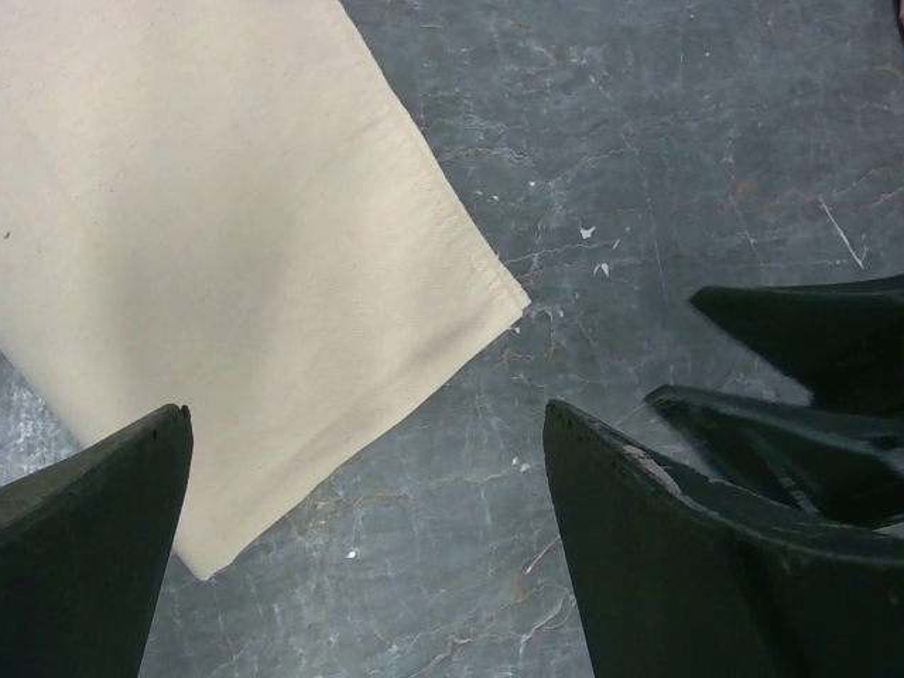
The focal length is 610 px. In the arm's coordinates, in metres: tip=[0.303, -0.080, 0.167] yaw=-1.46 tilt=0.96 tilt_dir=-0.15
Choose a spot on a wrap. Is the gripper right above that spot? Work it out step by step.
Wrap: at (174, 240)
Where the gripper would land: (274, 393)
Error right in the image ~ -0.041 m
Error up in the image ~ 0.060 m
Image right, in the arm's axes = (cos(yaw), sin(yaw)) = (cos(-1.46), sin(-1.46)) = (0.111, -0.994)
Image up, in the arm's axes = (-sin(yaw), cos(yaw)) = (0.994, 0.111)
Move = error right * image right + error up * image up = -0.041 * (0.111, -0.994) + 0.060 * (0.994, 0.111) = (0.055, 0.047) m
New position = tip + move = (0.303, -0.080) + (0.055, 0.047) = (0.358, -0.033) m
Length of the move = sqrt(0.055**2 + 0.047**2) = 0.072 m
Lined up (within 0.02 m)? 0.072 >= 0.02, so no
